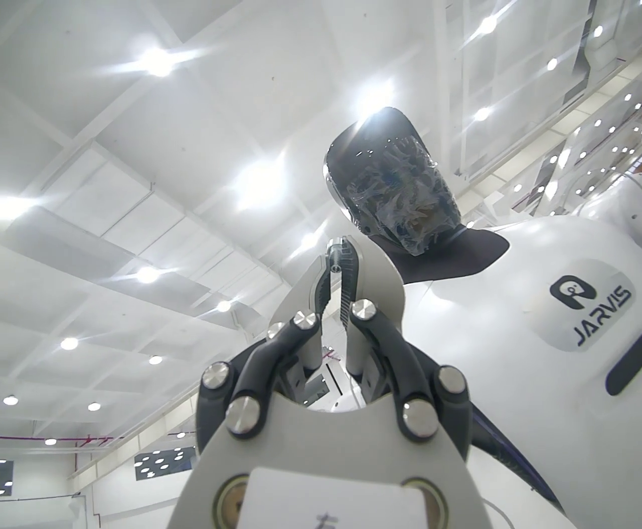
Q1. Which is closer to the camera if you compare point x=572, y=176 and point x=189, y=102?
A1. point x=189, y=102

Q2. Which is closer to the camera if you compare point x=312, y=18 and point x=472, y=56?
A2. point x=312, y=18

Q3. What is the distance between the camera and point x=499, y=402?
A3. 0.21 meters

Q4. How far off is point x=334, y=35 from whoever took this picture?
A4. 2.56 meters

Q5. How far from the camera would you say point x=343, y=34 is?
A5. 2.58 meters

